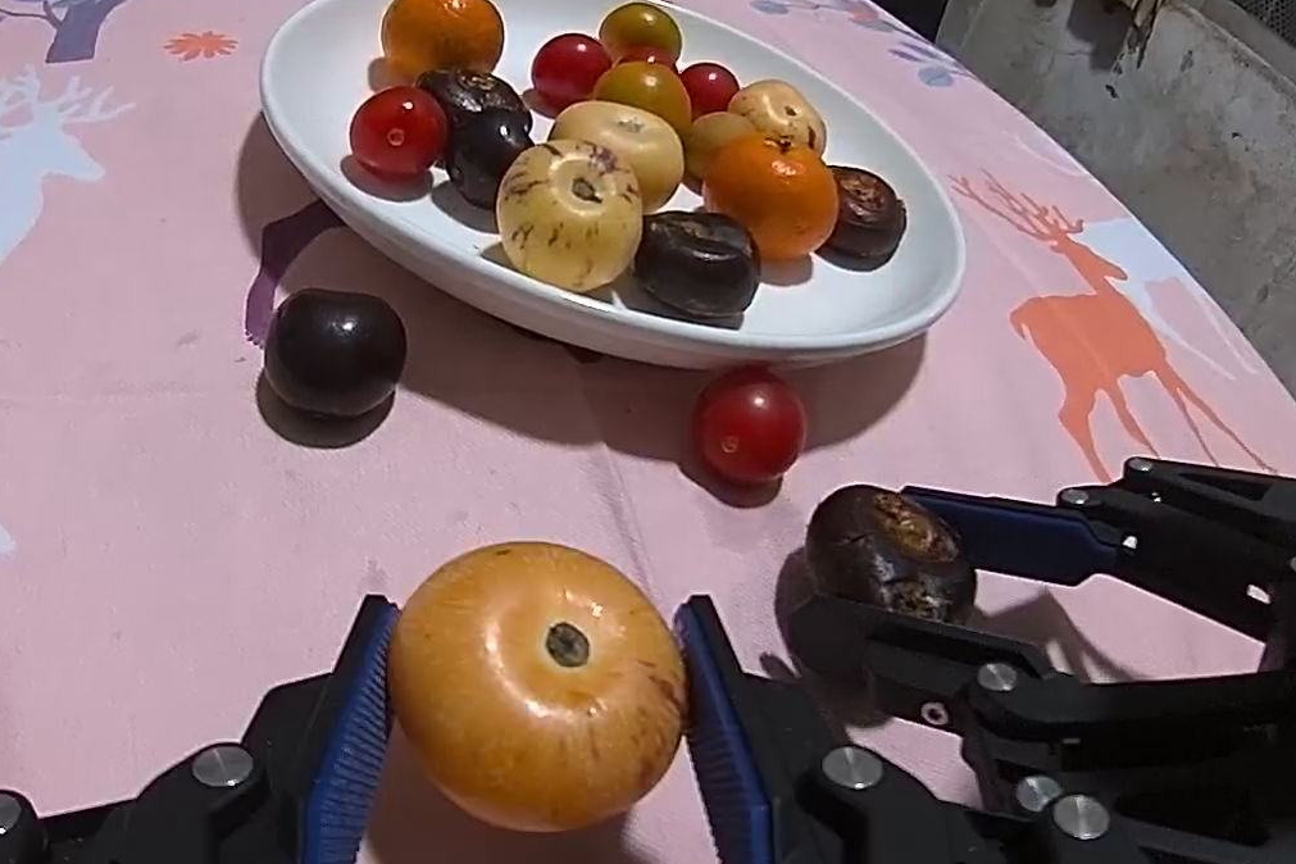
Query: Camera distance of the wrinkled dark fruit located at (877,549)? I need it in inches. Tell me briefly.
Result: About 6.1 inches.
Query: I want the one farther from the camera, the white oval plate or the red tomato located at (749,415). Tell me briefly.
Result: the white oval plate
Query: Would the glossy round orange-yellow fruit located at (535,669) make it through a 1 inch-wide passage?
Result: No
